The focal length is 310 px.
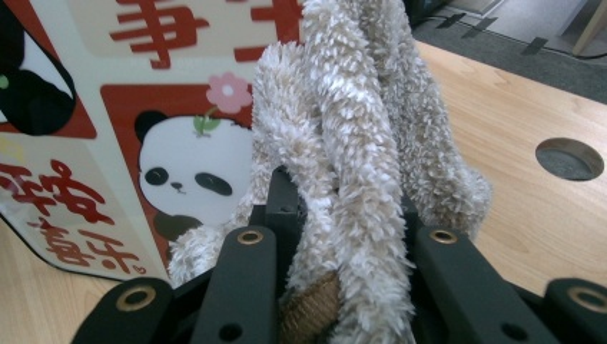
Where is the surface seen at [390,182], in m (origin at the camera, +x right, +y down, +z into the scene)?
(0.021, 0.003, 0.075)

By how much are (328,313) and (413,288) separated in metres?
0.020

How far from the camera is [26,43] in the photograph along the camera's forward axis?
14.5 cm

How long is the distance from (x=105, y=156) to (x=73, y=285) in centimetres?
18.2

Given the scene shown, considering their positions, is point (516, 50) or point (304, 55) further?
point (516, 50)

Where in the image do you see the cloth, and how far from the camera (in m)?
(351, 158), 0.078 m

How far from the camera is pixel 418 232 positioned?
0.074m

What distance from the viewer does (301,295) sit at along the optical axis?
72 mm

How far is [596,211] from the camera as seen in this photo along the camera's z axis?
24.5 centimetres

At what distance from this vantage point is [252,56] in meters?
0.106

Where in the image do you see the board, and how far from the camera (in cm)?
[129,115], 15.6 cm

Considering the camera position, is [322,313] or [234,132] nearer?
[322,313]

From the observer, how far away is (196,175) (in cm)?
17.2

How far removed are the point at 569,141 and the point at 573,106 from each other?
1.93 inches

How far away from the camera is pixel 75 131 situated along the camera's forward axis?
172mm

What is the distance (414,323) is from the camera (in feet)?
0.225

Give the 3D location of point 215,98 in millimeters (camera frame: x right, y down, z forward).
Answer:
(-39, -33, 139)

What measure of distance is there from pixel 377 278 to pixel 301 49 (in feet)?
0.223

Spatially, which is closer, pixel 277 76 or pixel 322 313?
pixel 322 313
